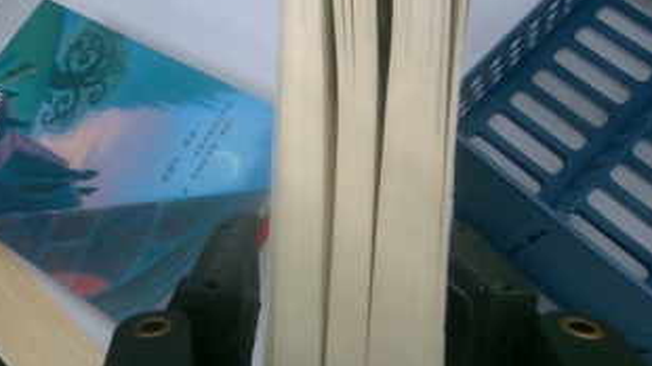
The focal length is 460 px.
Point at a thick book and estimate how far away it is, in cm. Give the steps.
Pixel: (99, 154)
Opposite edges: (35, 266), (179, 61)
Size in pixels = sqrt((179 - 35)**2 + (266 - 61)**2) = 251 px
True size ~ 16.7 cm
Distance from the camera = focal length * true size / size in pixels = 460 * 16.7 / 251 = 30.6 cm
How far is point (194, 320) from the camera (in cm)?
7.3
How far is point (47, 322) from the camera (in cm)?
34.9
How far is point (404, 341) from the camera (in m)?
0.079
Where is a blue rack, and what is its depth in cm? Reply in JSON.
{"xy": [602, 224], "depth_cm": 29.3}
